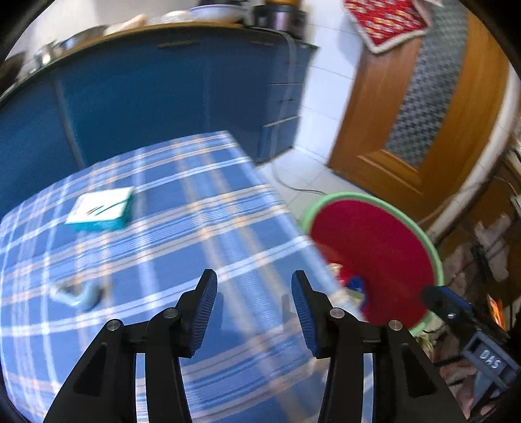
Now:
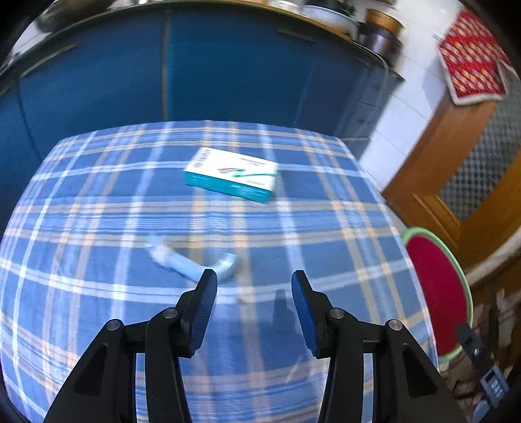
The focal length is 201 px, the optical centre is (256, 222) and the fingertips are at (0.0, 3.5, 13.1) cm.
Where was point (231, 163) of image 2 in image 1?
[95, 203]
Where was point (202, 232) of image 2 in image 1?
[82, 269]
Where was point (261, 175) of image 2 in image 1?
[115, 205]
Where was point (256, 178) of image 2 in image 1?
[111, 209]
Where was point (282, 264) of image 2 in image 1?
[135, 282]
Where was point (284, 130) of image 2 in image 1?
[160, 146]
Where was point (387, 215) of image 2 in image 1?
[267, 194]
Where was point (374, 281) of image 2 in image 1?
[242, 278]
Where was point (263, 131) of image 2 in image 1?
[139, 156]
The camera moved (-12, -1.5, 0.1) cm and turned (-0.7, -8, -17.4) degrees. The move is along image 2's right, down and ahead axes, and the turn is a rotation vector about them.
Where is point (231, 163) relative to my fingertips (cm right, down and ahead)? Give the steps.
Match in image 1: (95, 203)
Lens distortion: too large to triangulate
Depth by eye ≈ 20.1 cm
Right of the camera ≈ -2.6 cm
Down from the camera ≈ -6.1 cm
From the fingertips = (right, down, depth) - fingertips = (-2.6, -6.1, 20.1) - (0.0, 3.5, 13.1) = (-2.6, -9.6, 7.0) cm
Between the fingers? no
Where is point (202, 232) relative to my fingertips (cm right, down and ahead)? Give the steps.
Match in image 1: (82, 269)
Lens distortion: too large to triangulate
Depth by eye ≈ 17.1 cm
Right of the camera = (x - centre x) × depth / focal length = (202 - 256) × 17.1 / 201 = -4.6 cm
Down from the camera = (y - centre y) × depth / focal length = (232 - 222) × 17.1 / 201 = 0.9 cm
From the fingertips = (right, down, depth) - fingertips = (-4.6, 0.9, 17.1) - (0.0, 3.5, 13.1) = (-4.6, -2.6, 4.0) cm
Between the fingers? no
